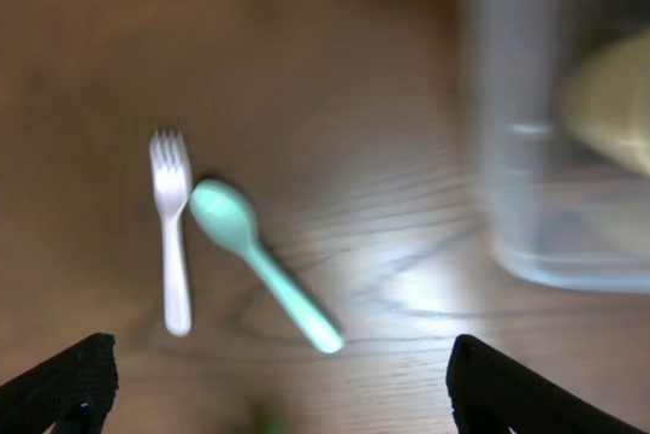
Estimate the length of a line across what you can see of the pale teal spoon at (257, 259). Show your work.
Actual size ~ 16.2 cm
Edges: (200, 182), (327, 352)
Apparent size = sqrt((327 - 200)**2 + (352 - 182)**2) = 212 px
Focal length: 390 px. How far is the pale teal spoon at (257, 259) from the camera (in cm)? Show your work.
Depth = focal length * actual size / apparent size = 390 * 16.2 / 212 = 29.8 cm
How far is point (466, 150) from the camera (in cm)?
24.0
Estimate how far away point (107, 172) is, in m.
0.289
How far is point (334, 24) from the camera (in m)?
0.230
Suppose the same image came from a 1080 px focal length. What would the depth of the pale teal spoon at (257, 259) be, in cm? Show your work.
Depth = focal length * actual size / apparent size = 1080 * 16.2 / 212 = 82.5 cm
